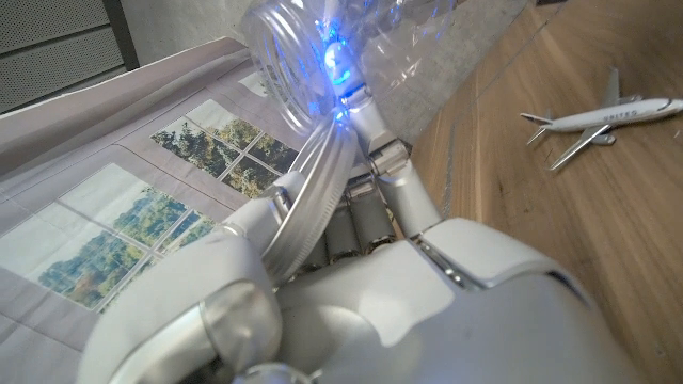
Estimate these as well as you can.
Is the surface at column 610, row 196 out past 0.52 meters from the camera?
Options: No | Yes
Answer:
No
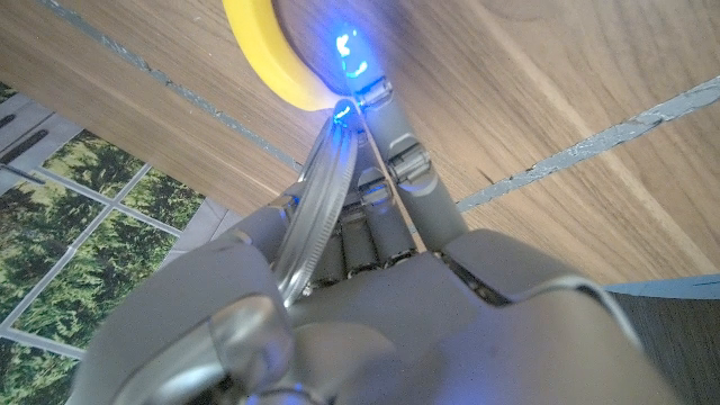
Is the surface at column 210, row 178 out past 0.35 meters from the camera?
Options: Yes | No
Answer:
Yes
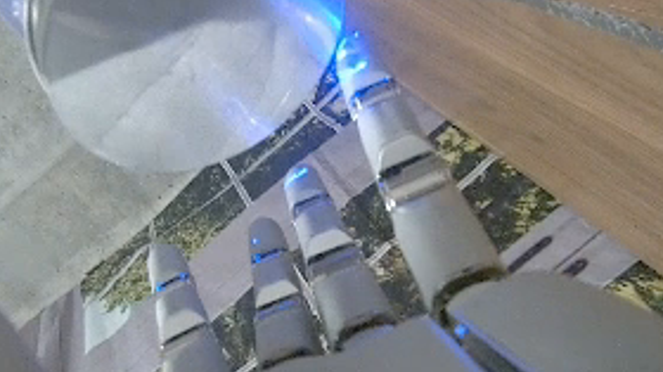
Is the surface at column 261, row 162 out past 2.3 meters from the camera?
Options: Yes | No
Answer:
No
